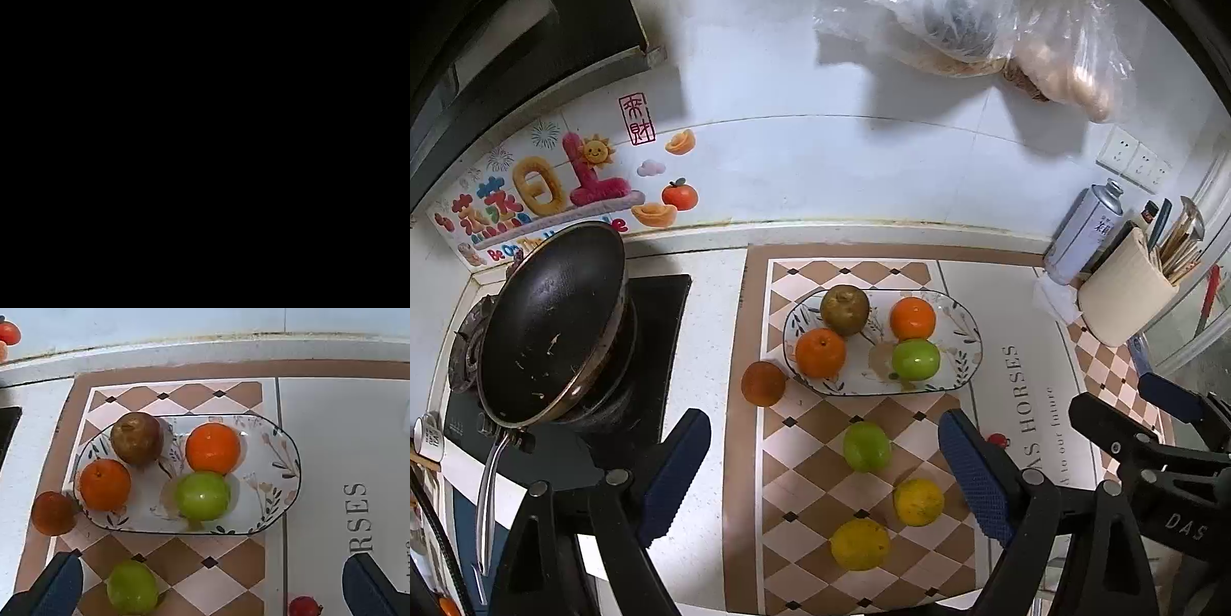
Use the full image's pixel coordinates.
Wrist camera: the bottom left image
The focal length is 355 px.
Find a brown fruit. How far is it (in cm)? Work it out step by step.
Pixel: (136, 438)
Edges: (135, 466), (138, 412)
Apparent size = √((138 - 135)² + (466 - 412)²) = 54 px
Real size ≈ 6.6 cm
Depth = focal length × real size / apparent size = 355 × 6.6 / 54 = 43.4 cm
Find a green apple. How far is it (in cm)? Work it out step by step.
Pixel: (202, 495)
Edges: (176, 503), (231, 490)
Apparent size = √((231 - 176)² + (503 - 490)²) = 57 px
Real size ≈ 5.9 cm
Depth = focal length × real size / apparent size = 355 × 5.9 / 57 = 36.7 cm
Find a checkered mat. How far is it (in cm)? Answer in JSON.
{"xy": [213, 586], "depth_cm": 37.1}
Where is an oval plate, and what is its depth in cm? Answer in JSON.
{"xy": [279, 494], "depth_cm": 40.2}
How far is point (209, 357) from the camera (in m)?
0.531
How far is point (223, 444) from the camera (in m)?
0.398
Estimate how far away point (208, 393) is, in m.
0.509
